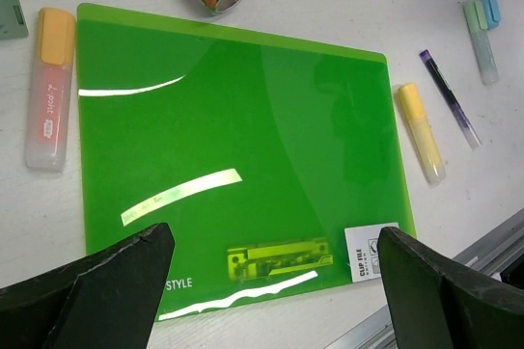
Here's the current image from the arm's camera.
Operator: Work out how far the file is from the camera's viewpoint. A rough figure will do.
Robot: ~0.33 m
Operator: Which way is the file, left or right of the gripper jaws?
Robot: left
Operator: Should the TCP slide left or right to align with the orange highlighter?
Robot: left
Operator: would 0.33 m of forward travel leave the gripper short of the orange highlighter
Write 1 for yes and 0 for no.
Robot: 0
